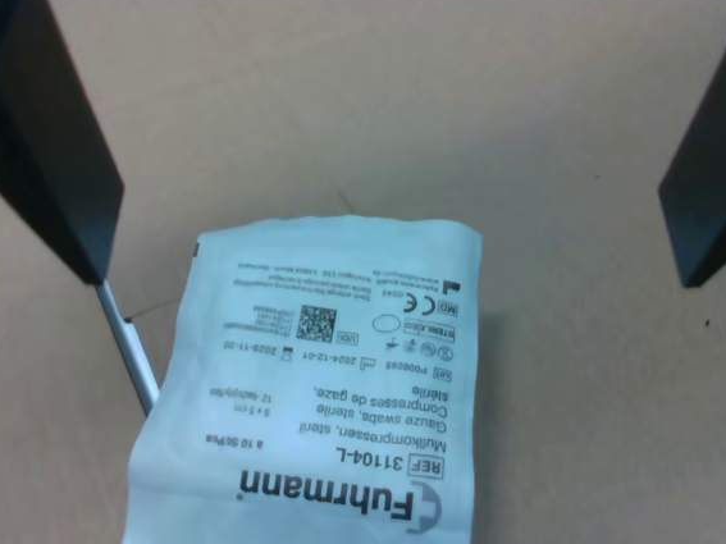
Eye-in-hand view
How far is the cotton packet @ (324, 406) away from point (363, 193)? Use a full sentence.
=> Going straight from the cotton packet @ (324, 406) to point (363, 193) covers 0.090 metres.
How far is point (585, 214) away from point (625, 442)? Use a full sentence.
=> Going straight from point (585, 214) to point (625, 442) covers 0.073 metres.
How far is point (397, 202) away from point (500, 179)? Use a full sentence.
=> Going straight from point (397, 202) to point (500, 179) covers 0.033 metres.
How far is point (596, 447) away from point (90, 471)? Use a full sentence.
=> Going straight from point (596, 447) to point (90, 471) covers 0.121 metres.
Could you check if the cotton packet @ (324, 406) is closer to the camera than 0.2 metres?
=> yes
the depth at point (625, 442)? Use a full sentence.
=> The z-distance from the camera to point (625, 442) is 0.193 metres.
